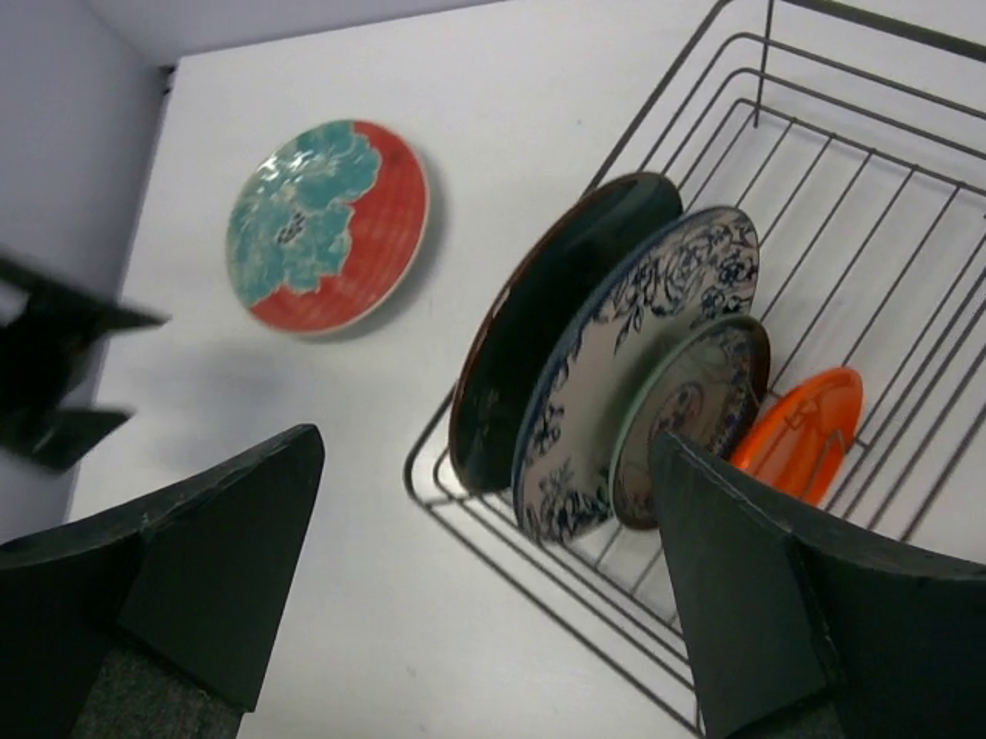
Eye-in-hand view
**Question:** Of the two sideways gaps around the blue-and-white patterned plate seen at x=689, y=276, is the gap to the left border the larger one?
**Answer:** Yes

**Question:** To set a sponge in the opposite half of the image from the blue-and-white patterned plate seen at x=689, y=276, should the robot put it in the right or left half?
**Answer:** Left

